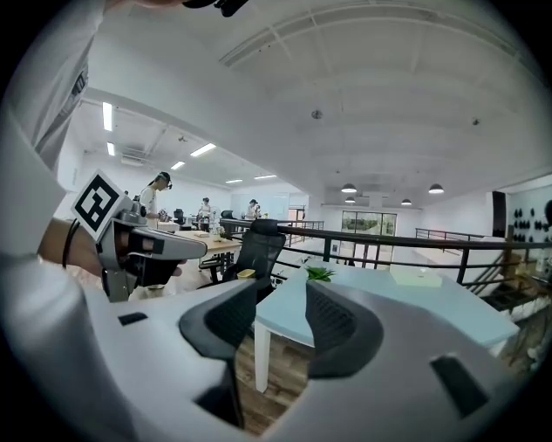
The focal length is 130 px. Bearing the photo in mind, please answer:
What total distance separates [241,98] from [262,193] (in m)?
5.17

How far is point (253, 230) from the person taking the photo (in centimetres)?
140.3

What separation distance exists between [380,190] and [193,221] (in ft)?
31.64

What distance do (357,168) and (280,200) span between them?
12.372 ft

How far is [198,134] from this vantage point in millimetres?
1465

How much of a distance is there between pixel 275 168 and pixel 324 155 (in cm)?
253.0

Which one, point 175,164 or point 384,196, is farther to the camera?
point 384,196

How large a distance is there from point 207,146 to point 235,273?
10.824 ft

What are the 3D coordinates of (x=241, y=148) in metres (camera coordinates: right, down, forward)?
(-0.606, -1.227, 2.033)

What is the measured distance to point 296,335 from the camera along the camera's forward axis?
33.6 cm

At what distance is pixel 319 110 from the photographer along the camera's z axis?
1.69 meters

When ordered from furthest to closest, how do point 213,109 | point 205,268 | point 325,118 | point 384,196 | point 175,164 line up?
point 384,196 → point 175,164 → point 325,118 → point 213,109 → point 205,268

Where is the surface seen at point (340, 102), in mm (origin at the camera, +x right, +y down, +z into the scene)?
(1338, -2490, 1980)

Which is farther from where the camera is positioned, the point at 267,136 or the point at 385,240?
the point at 267,136

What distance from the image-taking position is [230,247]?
1445 mm

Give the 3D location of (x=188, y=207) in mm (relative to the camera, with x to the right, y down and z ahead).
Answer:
(-4641, -691, 6256)

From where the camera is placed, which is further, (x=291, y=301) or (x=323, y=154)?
(x=323, y=154)

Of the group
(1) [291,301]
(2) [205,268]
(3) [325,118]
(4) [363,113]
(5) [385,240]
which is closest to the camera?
(1) [291,301]

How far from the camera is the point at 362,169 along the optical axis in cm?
467.3

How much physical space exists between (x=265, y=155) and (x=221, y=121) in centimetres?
119.6

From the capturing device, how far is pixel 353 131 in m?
2.78

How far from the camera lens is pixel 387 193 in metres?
5.12

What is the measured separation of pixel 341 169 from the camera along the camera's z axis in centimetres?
500.4
